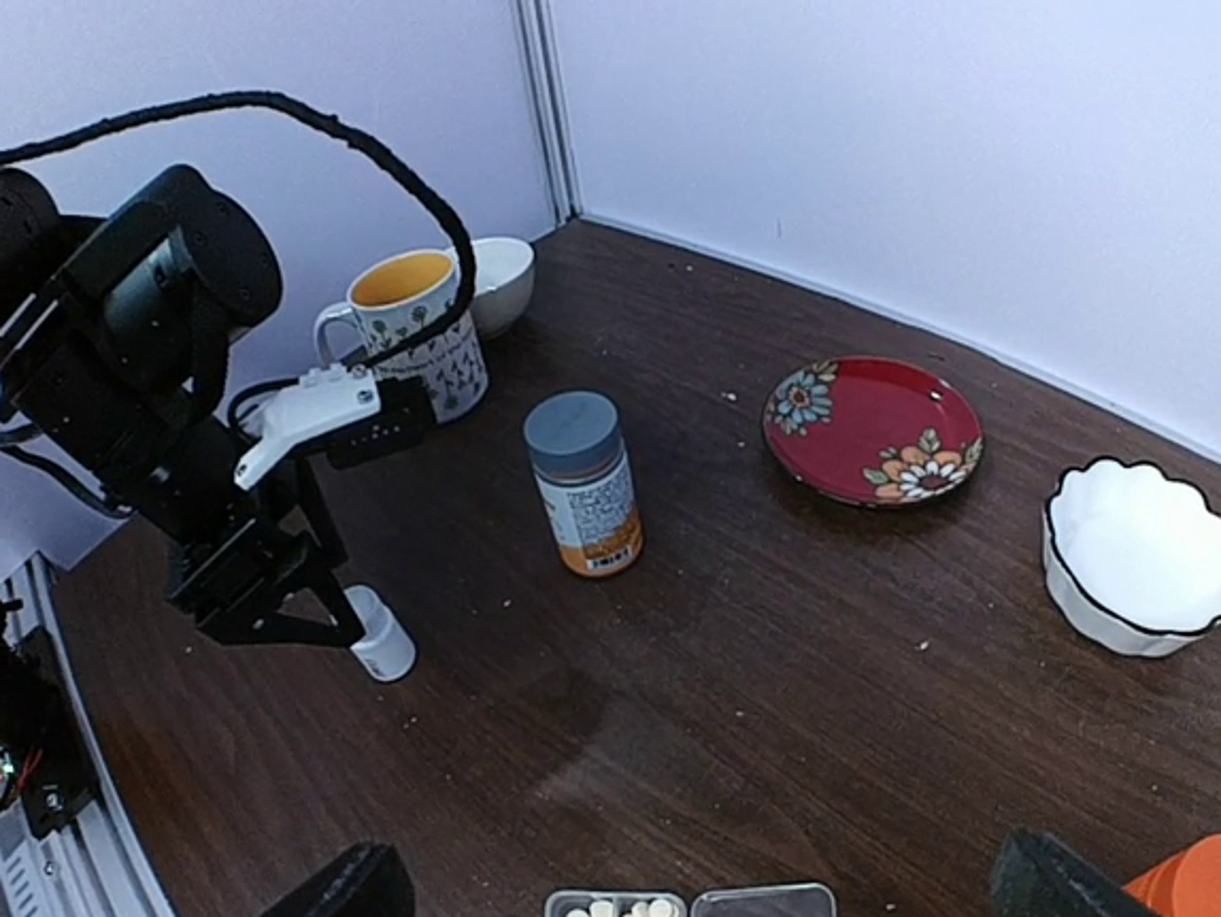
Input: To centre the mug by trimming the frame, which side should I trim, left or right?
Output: right
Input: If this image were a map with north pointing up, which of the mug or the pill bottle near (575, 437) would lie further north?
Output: the mug
